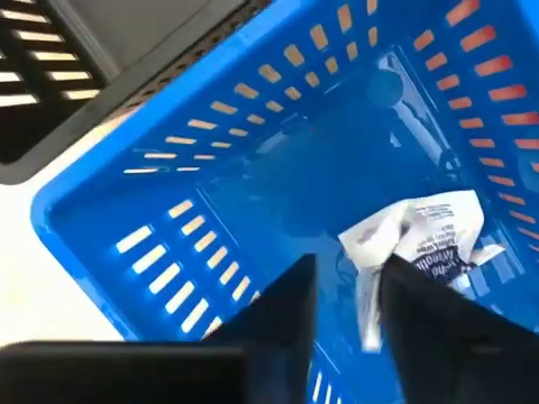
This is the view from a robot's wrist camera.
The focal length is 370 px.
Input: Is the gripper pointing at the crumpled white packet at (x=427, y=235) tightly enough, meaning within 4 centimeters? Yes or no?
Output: yes
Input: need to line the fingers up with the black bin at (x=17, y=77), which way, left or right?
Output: left
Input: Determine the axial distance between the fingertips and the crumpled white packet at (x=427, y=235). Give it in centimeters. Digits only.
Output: 1.7
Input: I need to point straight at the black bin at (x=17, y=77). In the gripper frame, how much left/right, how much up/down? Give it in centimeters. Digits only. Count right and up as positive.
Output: [-9.1, 5.4]
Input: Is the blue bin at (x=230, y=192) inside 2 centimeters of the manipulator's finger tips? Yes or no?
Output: no
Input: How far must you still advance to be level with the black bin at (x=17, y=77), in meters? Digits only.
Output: 0.008
